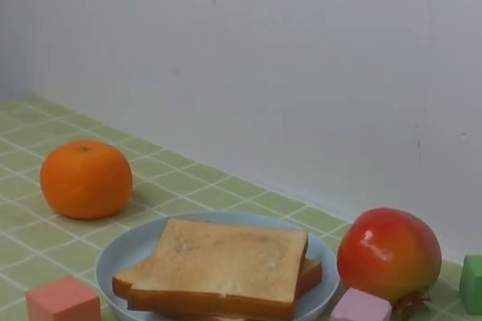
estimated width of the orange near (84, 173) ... 8 centimeters
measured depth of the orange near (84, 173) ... 70 centimeters
